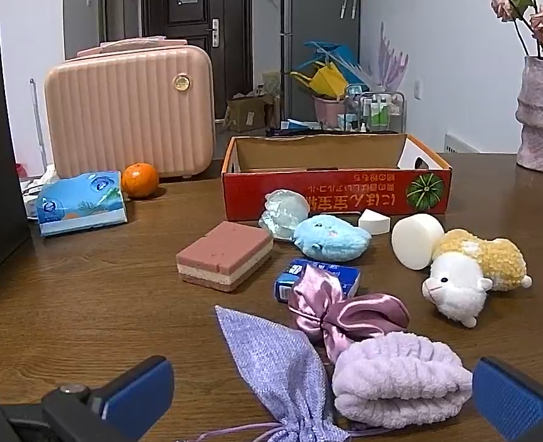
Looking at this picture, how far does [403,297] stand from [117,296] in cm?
31.1

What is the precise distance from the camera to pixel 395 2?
2408 millimetres

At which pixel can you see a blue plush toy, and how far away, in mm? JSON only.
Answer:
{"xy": [332, 237], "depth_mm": 532}

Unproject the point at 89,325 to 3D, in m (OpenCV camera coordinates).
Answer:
(-0.188, 0.104, 0.448)

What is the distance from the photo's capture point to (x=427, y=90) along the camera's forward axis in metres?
2.071

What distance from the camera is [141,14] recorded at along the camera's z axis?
4633 mm

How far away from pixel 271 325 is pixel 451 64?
5.744 feet

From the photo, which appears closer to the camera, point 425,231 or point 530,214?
point 425,231

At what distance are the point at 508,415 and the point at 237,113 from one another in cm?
463.6

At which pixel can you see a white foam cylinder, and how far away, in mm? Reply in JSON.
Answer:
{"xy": [417, 241], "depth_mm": 506}

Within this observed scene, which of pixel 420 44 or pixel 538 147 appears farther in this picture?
pixel 420 44

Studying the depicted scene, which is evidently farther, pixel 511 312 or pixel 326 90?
pixel 326 90

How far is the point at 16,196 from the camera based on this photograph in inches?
24.26

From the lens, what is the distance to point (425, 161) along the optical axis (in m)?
0.751

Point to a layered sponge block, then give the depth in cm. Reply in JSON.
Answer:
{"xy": [225, 256], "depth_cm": 50.6}

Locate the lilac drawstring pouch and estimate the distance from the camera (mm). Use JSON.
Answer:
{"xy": [287, 383], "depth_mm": 305}

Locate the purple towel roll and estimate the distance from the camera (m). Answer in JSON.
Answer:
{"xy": [403, 385], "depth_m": 0.293}

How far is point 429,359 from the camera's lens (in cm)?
32.4

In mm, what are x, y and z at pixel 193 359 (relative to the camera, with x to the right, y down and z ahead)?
(-71, 120, 396)

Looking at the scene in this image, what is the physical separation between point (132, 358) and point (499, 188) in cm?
67.8

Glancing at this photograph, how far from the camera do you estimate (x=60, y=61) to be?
2691 millimetres

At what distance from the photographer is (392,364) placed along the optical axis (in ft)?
0.992

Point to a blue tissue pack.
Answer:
[349,279]
